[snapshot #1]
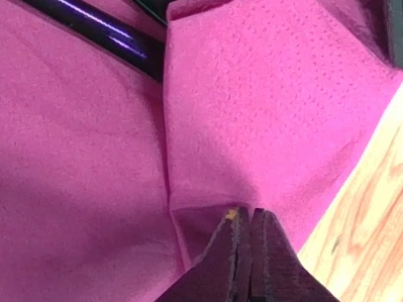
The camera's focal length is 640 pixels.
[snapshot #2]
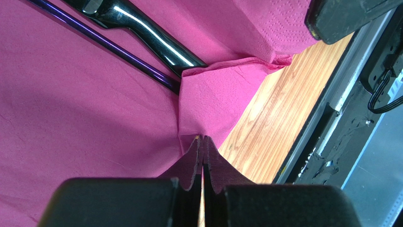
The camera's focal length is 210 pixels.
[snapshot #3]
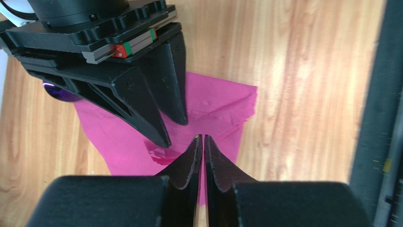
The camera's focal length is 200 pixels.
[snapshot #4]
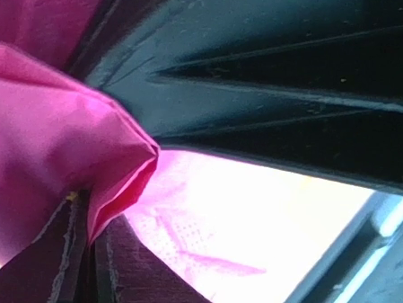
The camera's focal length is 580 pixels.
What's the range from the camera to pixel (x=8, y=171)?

In camera coordinates, pixel (x=8, y=171) has a depth of 0.12 metres.

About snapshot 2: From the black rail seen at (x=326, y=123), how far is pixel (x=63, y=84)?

The direct distance between the black rail seen at (x=326, y=123) and pixel (x=63, y=84) works out to 0.26 metres.

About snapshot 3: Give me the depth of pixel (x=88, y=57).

The distance from the camera to pixel (x=88, y=57) is 0.11 metres.

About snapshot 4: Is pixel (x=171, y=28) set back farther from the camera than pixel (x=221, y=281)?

no

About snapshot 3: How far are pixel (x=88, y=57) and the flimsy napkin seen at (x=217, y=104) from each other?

Pixel (x=88, y=57) and the flimsy napkin seen at (x=217, y=104) are 0.12 metres apart.

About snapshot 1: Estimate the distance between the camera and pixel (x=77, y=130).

In camera coordinates, pixel (x=77, y=130) has a depth of 0.13 metres.

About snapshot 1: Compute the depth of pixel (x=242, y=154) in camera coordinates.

Seen from the camera, pixel (x=242, y=154) lies at a depth of 0.14 metres.

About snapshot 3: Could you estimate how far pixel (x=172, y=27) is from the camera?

Measured from the camera, pixel (x=172, y=27) is 0.15 metres away.

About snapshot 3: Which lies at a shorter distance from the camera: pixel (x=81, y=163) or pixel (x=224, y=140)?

Between pixel (x=81, y=163) and pixel (x=224, y=140), the lens is nearest to pixel (x=224, y=140).

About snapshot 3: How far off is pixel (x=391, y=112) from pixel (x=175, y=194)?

The estimated distance from pixel (x=391, y=112) to pixel (x=175, y=194) is 0.21 metres.

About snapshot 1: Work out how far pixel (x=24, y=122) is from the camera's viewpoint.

The photo places pixel (x=24, y=122) at a depth of 0.13 metres.

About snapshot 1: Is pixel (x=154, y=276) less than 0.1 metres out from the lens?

no

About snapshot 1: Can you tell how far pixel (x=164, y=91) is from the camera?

The distance from the camera to pixel (x=164, y=91) is 0.13 metres.

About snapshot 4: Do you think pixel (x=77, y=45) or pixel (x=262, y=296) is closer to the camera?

In the comparison between pixel (x=77, y=45) and pixel (x=262, y=296), the closer to the camera is pixel (x=77, y=45).

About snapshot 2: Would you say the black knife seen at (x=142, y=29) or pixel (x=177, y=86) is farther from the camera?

Of the black knife seen at (x=142, y=29) and pixel (x=177, y=86), the more remote from the camera is pixel (x=177, y=86).

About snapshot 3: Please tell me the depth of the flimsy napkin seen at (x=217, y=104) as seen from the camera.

By my estimate, the flimsy napkin seen at (x=217, y=104) is 0.20 metres from the camera.

